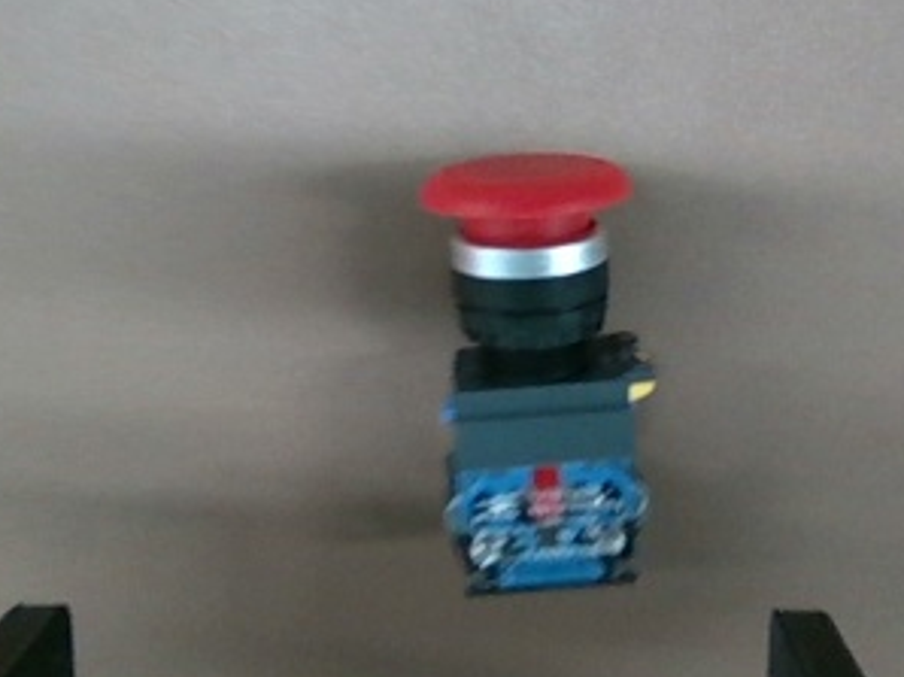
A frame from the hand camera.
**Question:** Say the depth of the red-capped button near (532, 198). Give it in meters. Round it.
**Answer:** 0.20 m.

